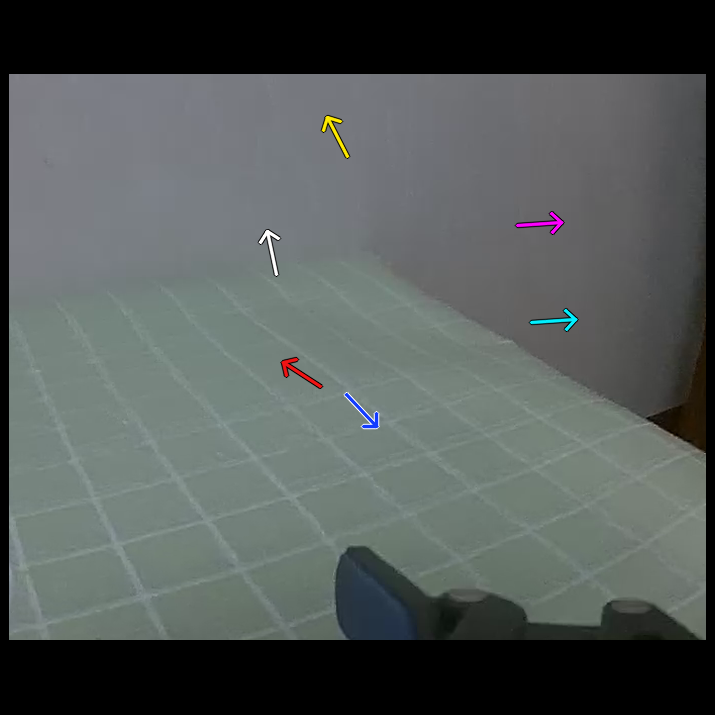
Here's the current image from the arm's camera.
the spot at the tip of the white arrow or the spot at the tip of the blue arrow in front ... spot at the tip of the blue arrow
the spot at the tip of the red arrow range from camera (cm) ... 43
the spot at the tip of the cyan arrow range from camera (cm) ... 81
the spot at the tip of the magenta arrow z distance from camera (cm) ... 75
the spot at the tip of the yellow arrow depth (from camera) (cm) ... 58
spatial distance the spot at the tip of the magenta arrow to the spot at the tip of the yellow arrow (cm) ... 29
